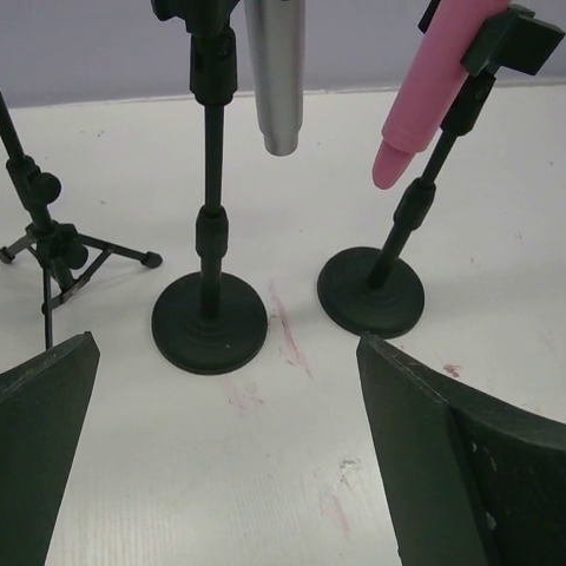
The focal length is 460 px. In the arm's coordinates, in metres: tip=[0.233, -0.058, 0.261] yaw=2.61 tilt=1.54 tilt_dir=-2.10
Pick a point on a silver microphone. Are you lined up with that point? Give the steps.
Silver microphone: pixel (275, 22)
Going straight down, the gripper lands at: (210, 516)
Offset right in the picture ~ 0.019 m
Offset up in the picture ~ 0.184 m
Picture right, in the arm's axes = (cos(yaw), sin(yaw)) = (cos(2.61), sin(2.61)) = (-0.862, 0.507)
Picture up, in the arm's axes = (-sin(yaw), cos(yaw)) = (-0.507, -0.862)
Move = offset right * picture right + offset up * picture up = 0.019 * (-0.862, 0.507) + 0.184 * (-0.507, -0.862) = (-0.110, -0.149) m
Target = tip + move = (0.233, -0.058) + (-0.110, -0.149) = (0.123, -0.207) m
Length of the move = sqrt((-0.110)**2 + (-0.149)**2) = 0.185 m
Lined up (within 0.02 m)? 0.185 >= 0.02, so no
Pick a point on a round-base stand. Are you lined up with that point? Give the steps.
Round-base stand: pixel (386, 311)
Going straight down, the gripper lands at: (210, 516)
Offset right in the picture ~ 0.163 m
Offset up in the picture ~ 0.184 m
Picture right, in the arm's axes = (cos(yaw), sin(yaw)) = (cos(2.61), sin(2.61)) = (-0.862, 0.507)
Picture up, in the arm's axes = (-sin(yaw), cos(yaw)) = (-0.507, -0.862)
Move = offset right * picture right + offset up * picture up = 0.163 * (-0.862, 0.507) + 0.184 * (-0.507, -0.862) = (-0.234, -0.076) m
Target = tip + move = (0.233, -0.058) + (-0.234, -0.076) = (-0.001, -0.134) m
Length of the move = sqrt((-0.234)**2 + (-0.076)**2) = 0.246 m
Lined up (within 0.02 m)? 0.246 >= 0.02, so no
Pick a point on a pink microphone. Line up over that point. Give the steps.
Pink microphone: pixel (435, 79)
Going straight down, the gripper lands at: (210, 516)
Offset right in the picture ~ 0.114 m
Offset up in the picture ~ 0.177 m
Picture right, in the arm's axes = (cos(yaw), sin(yaw)) = (cos(2.61), sin(2.61)) = (-0.862, 0.507)
Picture up, in the arm's axes = (-sin(yaw), cos(yaw)) = (-0.507, -0.862)
Move = offset right * picture right + offset up * picture up = 0.114 * (-0.862, 0.507) + 0.177 * (-0.507, -0.862) = (-0.188, -0.095) m
Target = tip + move = (0.233, -0.058) + (-0.188, -0.095) = (0.045, -0.153) m
Length of the move = sqrt((-0.188)**2 + (-0.095)**2) = 0.211 m
Lined up already (within 0.02 m)? 0.211 >= 0.02, so no
